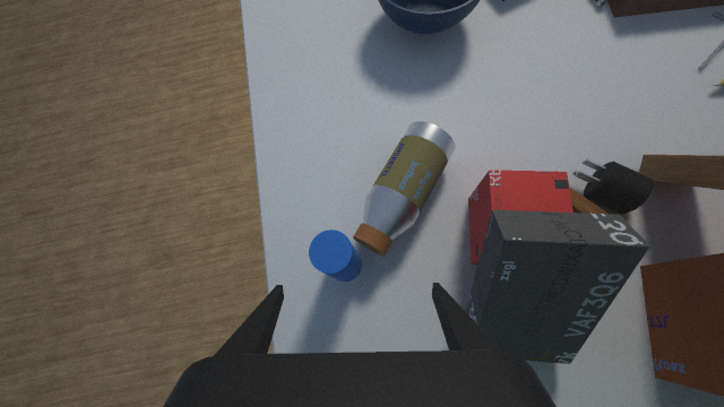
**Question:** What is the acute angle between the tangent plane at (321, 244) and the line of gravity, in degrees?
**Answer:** Around 90 deg

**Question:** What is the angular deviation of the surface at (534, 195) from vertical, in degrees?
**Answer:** Around 90 deg

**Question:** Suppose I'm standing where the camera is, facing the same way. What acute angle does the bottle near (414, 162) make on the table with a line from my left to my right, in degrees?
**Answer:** Around 59 deg

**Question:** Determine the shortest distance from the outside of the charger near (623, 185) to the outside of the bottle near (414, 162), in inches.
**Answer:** Around 4.0 inches

